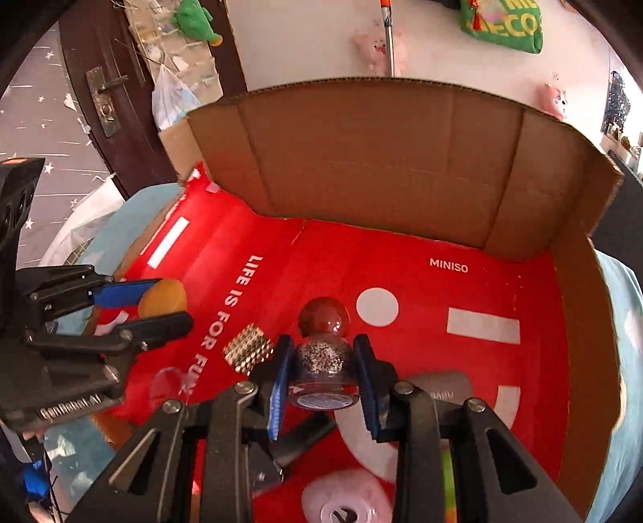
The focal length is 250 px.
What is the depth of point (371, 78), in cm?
11.6
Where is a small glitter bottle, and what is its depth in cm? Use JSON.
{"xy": [322, 382], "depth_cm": 9.1}
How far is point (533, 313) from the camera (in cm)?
15.0
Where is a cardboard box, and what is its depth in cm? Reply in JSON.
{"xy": [454, 164], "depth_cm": 14.4}
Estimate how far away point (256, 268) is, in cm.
22.3
